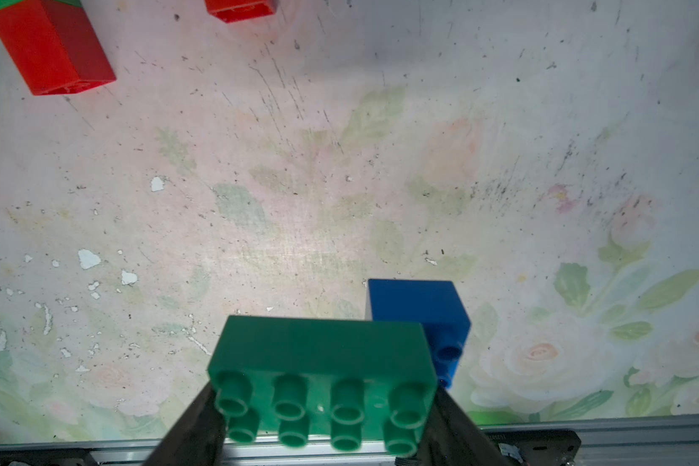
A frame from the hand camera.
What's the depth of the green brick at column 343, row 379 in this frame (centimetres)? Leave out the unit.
7.2
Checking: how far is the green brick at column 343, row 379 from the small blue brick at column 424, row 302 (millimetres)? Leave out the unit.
40
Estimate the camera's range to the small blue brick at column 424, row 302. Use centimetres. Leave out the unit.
9.6
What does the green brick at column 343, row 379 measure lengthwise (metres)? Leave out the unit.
0.058
